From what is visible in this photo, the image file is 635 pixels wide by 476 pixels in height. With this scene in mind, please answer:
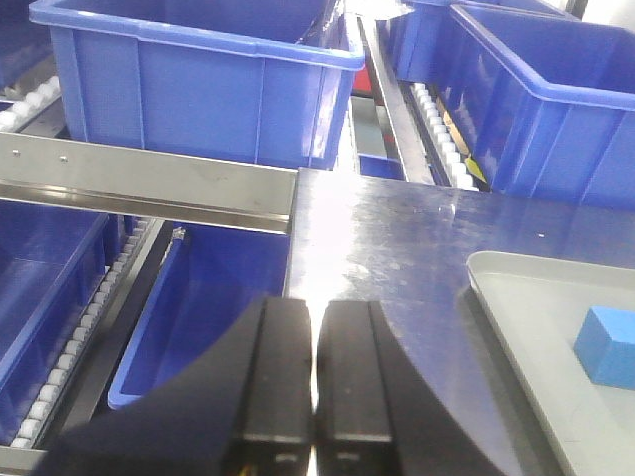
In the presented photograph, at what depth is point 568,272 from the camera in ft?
1.40

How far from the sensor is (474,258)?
41.1cm

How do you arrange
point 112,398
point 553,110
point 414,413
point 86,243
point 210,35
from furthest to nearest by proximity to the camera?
point 86,243
point 112,398
point 553,110
point 210,35
point 414,413

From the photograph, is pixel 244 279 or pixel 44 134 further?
pixel 244 279

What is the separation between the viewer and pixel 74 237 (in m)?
1.11

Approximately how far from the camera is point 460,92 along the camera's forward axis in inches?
30.37

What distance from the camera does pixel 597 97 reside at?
1.737 feet

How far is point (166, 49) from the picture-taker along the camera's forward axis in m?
0.51

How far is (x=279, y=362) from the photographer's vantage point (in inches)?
3.86

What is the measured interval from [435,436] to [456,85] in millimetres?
789

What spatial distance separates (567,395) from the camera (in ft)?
1.01

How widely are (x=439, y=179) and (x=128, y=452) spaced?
2.052ft

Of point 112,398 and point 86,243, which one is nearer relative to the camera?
point 112,398

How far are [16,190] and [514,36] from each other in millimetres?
809

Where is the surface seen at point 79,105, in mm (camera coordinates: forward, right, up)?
(552, -269, 150)

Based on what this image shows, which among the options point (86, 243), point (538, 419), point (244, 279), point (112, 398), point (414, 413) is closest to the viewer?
point (414, 413)

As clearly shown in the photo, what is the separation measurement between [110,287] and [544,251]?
0.96 m

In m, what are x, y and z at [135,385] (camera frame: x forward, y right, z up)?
(0.816, -0.296, -0.240)

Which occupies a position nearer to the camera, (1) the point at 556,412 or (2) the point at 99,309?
(1) the point at 556,412

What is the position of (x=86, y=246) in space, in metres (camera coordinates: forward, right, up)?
(1.018, -0.475, -0.017)

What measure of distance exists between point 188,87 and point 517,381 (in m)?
0.43

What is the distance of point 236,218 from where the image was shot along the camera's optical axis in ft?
2.10

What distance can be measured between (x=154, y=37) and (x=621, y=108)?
0.50 metres
